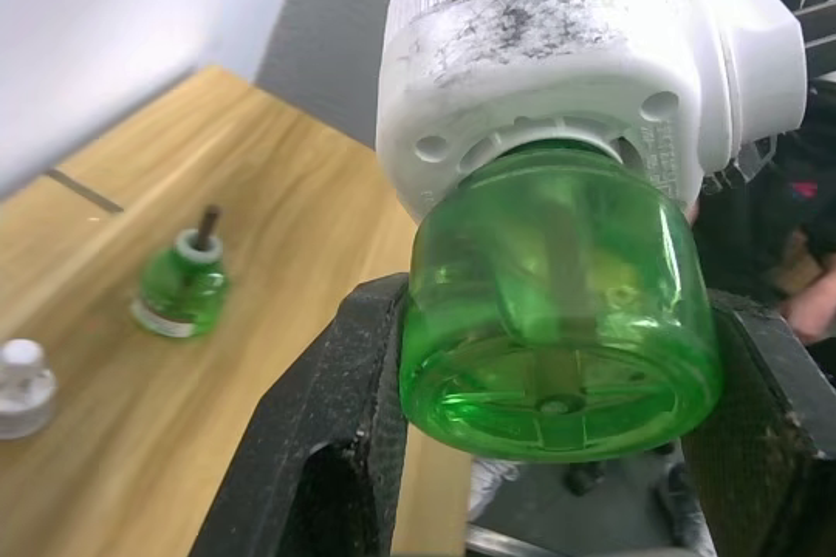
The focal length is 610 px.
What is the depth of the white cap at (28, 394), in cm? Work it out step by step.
Real size ≈ 4.0 cm
Opposite edges: (28, 339), (28, 435)
Apparent size = 435 − 339 = 96 px
Depth = focal length × real size ÷ apparent size = 610 × 4.0 ÷ 96 = 25.4 cm
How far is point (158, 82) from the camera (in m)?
0.446
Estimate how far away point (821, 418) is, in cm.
6.5
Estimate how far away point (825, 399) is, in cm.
6.7
